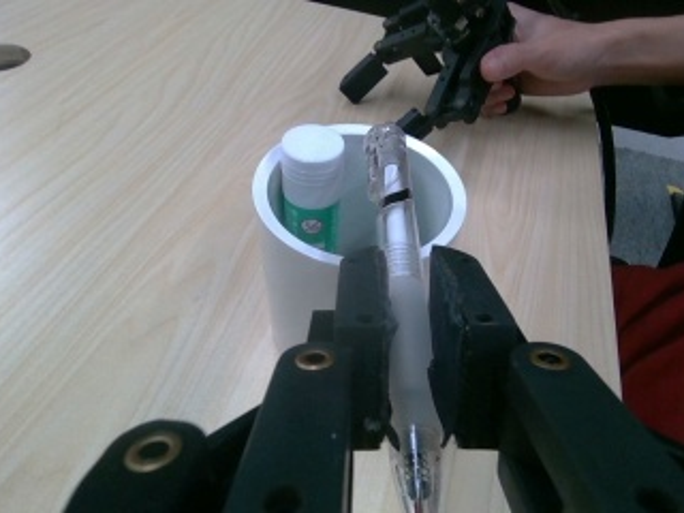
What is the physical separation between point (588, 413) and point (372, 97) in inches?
15.21

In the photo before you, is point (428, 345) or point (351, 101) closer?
point (428, 345)

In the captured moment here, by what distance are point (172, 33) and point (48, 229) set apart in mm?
270

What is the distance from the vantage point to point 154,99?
1.254 ft

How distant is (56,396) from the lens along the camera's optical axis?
218 millimetres

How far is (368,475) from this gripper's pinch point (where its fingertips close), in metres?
0.128

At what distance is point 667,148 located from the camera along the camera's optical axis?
160.2 centimetres

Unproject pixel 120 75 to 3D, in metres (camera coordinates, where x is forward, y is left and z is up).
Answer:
(0.400, 0.189, 0.155)

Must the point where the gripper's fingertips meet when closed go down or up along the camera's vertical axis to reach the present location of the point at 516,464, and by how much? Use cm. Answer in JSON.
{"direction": "down", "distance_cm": 2.7}

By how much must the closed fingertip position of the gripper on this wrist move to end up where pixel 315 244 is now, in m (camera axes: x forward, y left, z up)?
(0.099, 0.027, 0.012)

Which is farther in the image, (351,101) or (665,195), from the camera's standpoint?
(665,195)

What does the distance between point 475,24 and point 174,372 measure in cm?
29.6

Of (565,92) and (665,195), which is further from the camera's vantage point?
(665,195)

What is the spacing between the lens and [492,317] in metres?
0.077

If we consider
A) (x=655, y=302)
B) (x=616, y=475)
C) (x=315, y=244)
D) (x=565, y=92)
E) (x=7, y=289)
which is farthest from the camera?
(x=565, y=92)

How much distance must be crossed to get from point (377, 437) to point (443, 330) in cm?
2.3

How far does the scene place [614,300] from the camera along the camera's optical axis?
13.04 inches

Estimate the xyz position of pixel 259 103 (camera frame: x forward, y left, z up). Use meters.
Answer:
(0.389, 0.068, 0.128)

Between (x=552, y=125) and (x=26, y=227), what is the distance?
408mm

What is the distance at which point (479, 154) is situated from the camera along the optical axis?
1.197 ft

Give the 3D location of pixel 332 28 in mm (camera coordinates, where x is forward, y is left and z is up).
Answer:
(494, 10, 244)

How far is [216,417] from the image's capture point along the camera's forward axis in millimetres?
217

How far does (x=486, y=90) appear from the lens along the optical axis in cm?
32.3

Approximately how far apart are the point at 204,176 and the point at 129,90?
0.130 m

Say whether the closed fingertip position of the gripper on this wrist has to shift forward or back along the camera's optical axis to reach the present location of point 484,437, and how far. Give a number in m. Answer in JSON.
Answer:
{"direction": "back", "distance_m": 0.031}

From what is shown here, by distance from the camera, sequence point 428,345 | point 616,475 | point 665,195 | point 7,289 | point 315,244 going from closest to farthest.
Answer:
point 616,475 < point 428,345 < point 315,244 < point 7,289 < point 665,195

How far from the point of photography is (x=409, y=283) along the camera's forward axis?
0.338ft
